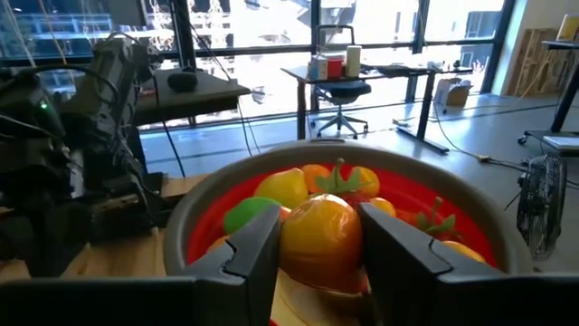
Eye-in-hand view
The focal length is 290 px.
### Determine whether the surface at (x=258, y=42) or the surface at (x=103, y=115) is closer to the camera.
the surface at (x=103, y=115)

### Give me the difference in range between the surface at (x=288, y=98) and the surface at (x=161, y=250), the first being farther.
~3.22 m

### Tell me how far it is between the surface at (x=288, y=98) and the surface at (x=161, y=250).
~3.37 m

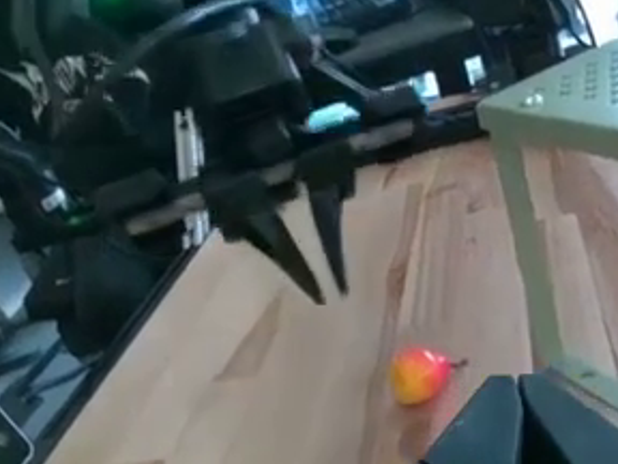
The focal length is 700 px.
### Determine whether the surface at (x=104, y=325) or the surface at (x=471, y=127) is closer to the camera.
the surface at (x=471, y=127)

### Give me the difference in range between the surface at (x=7, y=334) and the surface at (x=451, y=7), the first being farther.
~1.99 m

### Tell me how far it is between the surface at (x=501, y=104) and the surface at (x=305, y=168).
~0.13 m

